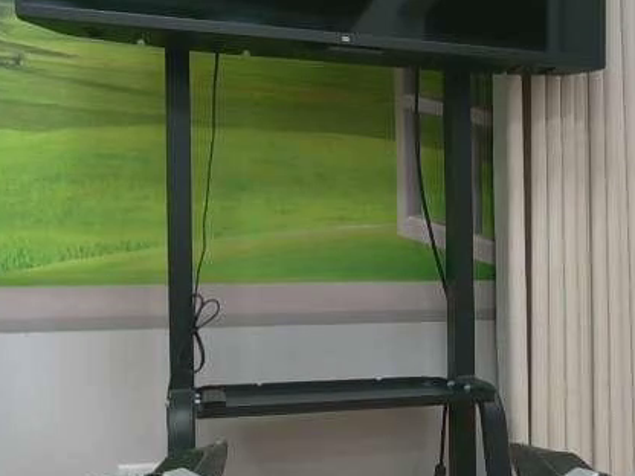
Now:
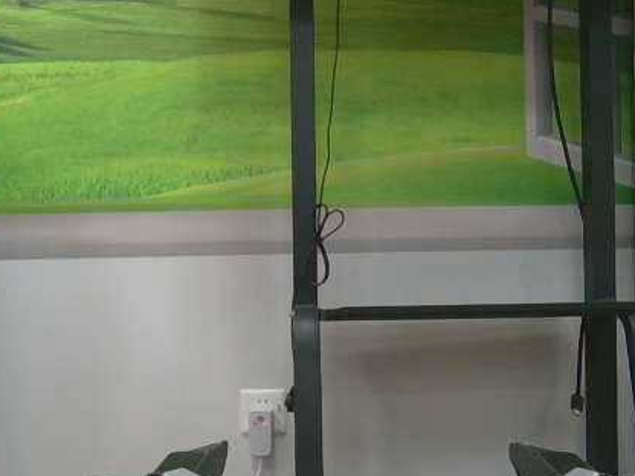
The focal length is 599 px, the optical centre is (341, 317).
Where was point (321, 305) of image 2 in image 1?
[198, 386]
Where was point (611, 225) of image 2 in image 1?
[471, 303]
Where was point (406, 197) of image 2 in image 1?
[284, 273]
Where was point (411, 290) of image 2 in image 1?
[288, 363]
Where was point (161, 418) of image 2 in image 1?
out of view
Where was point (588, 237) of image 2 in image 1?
[450, 317]
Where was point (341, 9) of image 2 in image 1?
[220, 89]
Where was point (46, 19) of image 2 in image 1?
out of view
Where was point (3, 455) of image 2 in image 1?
out of view
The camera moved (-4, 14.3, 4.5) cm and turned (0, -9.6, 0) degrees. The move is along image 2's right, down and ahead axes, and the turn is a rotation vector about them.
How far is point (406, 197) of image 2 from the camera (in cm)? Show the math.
In image 1: (284, 273)
Lens distortion: small
With the camera's turn undone = (284, 273) rotated by (0, 9.6, 0) degrees = (385, 273)
Shift in y = 273 - 197 = 76 px
Pixels from centre = 273 - 317 = -44 px
Depth = (focal length * move down - pixels from centre * move ahead) / shift = (599 * 14.3 - (-44) * 4.5) / 76 = (8565.7 - (-198)) / 76 = 8763.7 / 76 = 115.3 cm
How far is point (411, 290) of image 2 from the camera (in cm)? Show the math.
In image 1: (288, 363)
Lens distortion: small
With the camera's turn undone = (288, 363) rotated by (0, 9.6, 0) degrees = (389, 363)
Shift in y = 363 - 290 = 73 px
Pixels from centre = 363 - 317 = 46 px
Depth = (focal length * move down - pixels from centre * move ahead) / shift = (599 * 14.3 - 46 * 4.5) / 73 = (8565.7 - 207) / 73 = 8358.7 / 73 = 114.5 cm
